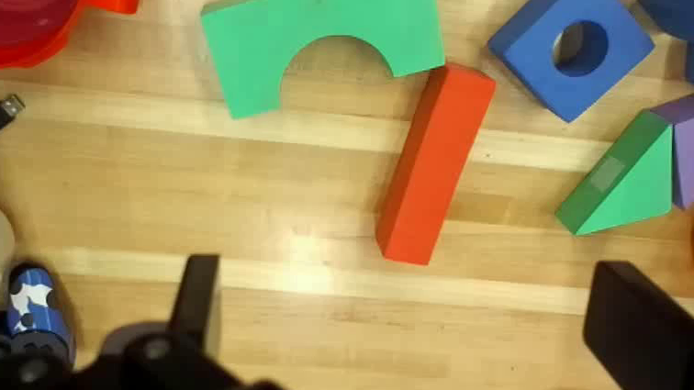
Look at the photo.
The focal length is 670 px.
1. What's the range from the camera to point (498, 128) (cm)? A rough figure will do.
53 centimeters.
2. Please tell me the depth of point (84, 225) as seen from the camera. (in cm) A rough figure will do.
51 centimeters.
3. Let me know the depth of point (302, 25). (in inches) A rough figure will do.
17 inches.
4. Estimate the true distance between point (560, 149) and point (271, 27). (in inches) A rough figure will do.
10 inches.
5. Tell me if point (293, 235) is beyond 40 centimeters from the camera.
Yes.
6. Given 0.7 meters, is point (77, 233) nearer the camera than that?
Yes.
